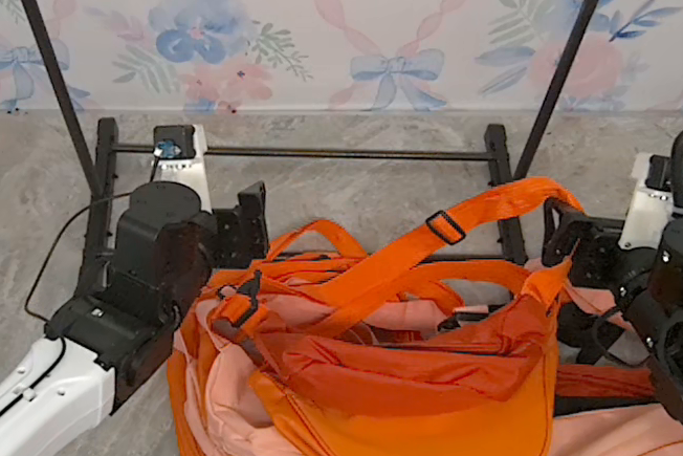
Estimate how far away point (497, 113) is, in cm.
124.0
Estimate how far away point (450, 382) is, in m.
0.71
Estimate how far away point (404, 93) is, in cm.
125.5
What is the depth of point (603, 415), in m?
0.79
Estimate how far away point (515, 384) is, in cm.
71.6
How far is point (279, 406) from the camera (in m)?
0.76
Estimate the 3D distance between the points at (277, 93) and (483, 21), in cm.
33.4
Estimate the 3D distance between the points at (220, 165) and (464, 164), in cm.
37.0
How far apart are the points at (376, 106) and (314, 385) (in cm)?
62.6
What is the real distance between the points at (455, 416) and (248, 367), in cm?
23.5
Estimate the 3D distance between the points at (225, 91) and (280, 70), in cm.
9.6
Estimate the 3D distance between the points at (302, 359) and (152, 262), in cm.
21.7
